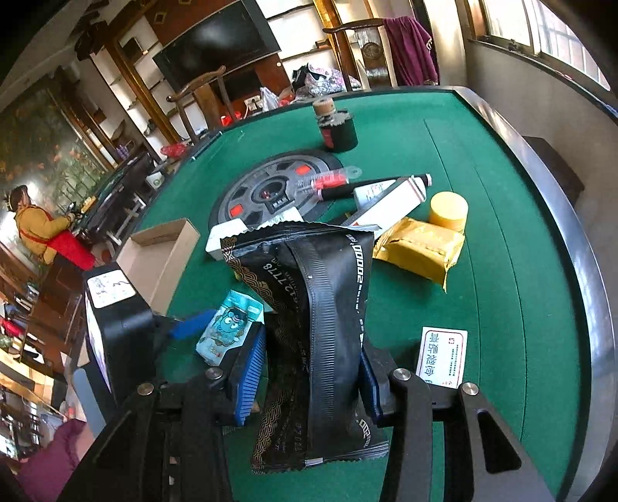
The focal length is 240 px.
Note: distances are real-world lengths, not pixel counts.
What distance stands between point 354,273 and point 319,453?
3.02 inches

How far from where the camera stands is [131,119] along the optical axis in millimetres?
1879

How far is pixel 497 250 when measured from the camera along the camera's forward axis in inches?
7.48

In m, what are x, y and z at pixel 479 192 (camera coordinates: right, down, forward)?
(0.227, -0.097, 0.237)

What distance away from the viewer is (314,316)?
8.3 centimetres

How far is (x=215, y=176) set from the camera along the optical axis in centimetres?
46.8

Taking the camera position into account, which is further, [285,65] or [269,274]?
[285,65]

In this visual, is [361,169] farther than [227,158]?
No

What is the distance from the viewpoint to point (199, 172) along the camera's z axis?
521 mm

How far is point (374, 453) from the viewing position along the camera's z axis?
78 millimetres

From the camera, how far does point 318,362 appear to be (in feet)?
0.269

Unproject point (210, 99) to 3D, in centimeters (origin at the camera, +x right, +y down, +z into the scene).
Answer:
(-93.5, -166.1, 178.6)

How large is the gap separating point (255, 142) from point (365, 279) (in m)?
0.534

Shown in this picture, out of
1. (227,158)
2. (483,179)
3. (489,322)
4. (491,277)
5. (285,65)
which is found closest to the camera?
(489,322)

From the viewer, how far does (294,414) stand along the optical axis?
0.275 feet

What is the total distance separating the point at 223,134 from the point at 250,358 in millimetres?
800
